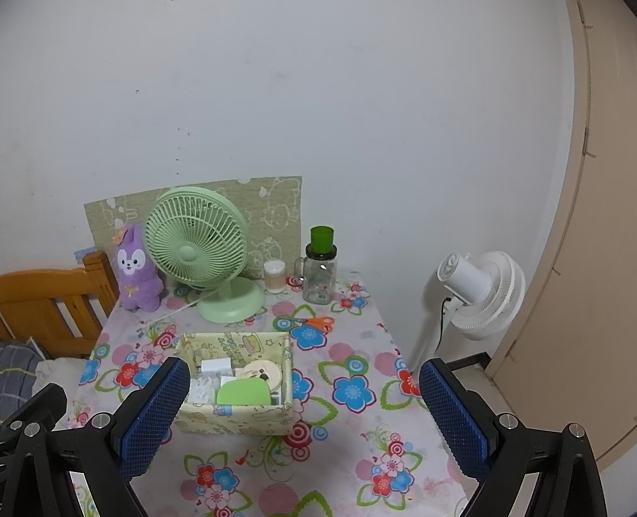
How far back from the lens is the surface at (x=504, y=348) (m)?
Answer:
1.181 meters.
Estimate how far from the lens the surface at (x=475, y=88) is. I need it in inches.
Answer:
24.5 inches.
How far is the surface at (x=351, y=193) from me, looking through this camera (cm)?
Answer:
72.8 centimeters.
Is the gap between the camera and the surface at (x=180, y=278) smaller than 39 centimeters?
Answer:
No.
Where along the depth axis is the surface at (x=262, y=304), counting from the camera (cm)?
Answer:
68.5 centimeters.
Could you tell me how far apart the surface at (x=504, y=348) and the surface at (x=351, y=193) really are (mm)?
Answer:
1168 millimeters.
